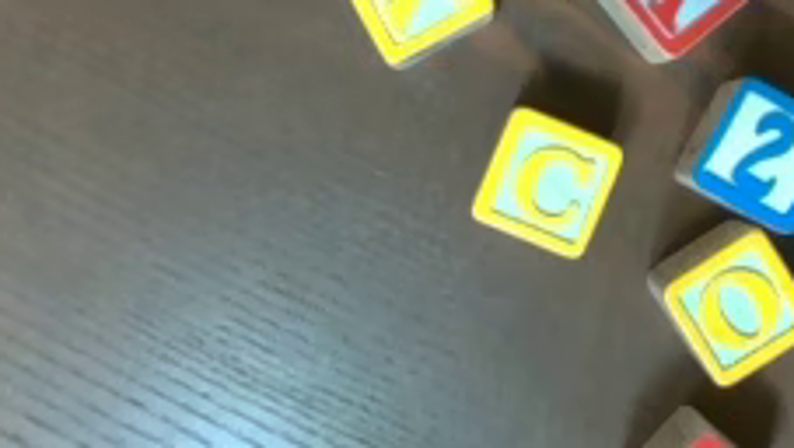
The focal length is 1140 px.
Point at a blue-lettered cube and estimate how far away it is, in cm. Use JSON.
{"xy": [760, 155], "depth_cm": 27.7}
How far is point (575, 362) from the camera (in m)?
0.31
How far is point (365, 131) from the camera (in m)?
0.31
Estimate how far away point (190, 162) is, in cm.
31.0
